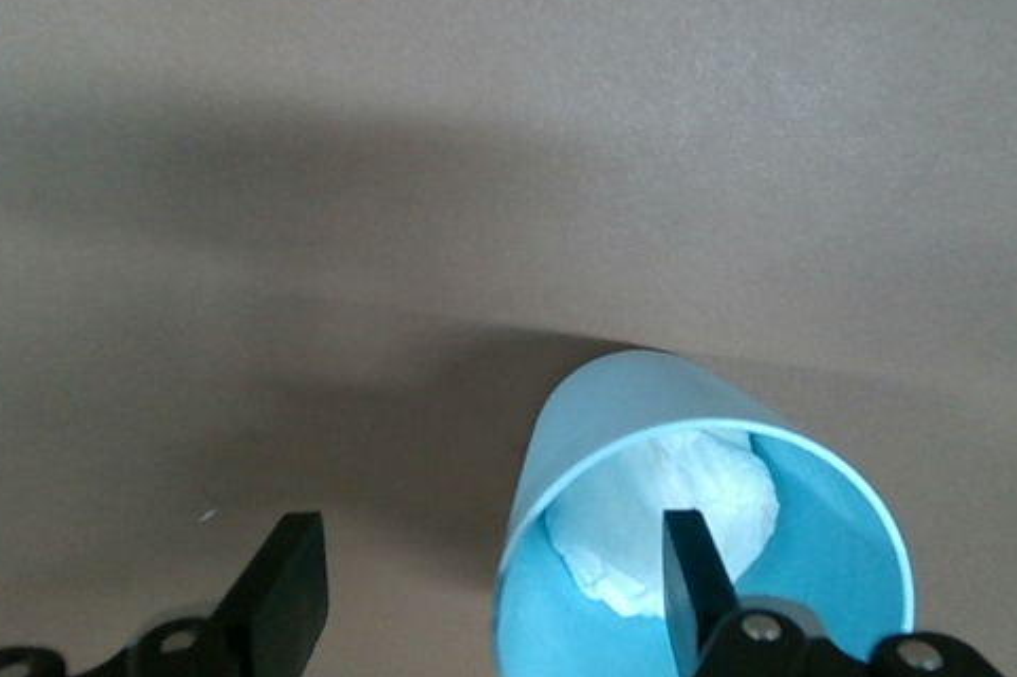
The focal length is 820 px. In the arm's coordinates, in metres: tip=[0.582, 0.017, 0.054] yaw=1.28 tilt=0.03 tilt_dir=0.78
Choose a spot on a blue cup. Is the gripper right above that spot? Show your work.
Blue cup: at (827, 557)
Where the gripper would land: (494, 540)
Error right in the picture ~ 0.069 m
Error up in the picture ~ -0.008 m
Picture right, in the arm's axes = (cos(yaw), sin(yaw)) = (cos(1.28), sin(1.28)) = (0.287, 0.958)
Picture up, in the arm's axes = (-sin(yaw), cos(yaw)) = (-0.958, 0.287)
Move = error right * picture right + error up * picture up = 0.069 * (0.287, 0.958) + (-0.008) * (-0.958, 0.287) = (0.027, 0.064) m
Target = tip + move = (0.582, 0.017) + (0.027, 0.064) = (0.609, 0.081) m
Length of the move = sqrt(0.027**2 + 0.064**2) = 0.069 m
Lined up (within 0.02 m)? 0.069 >= 0.02, so no
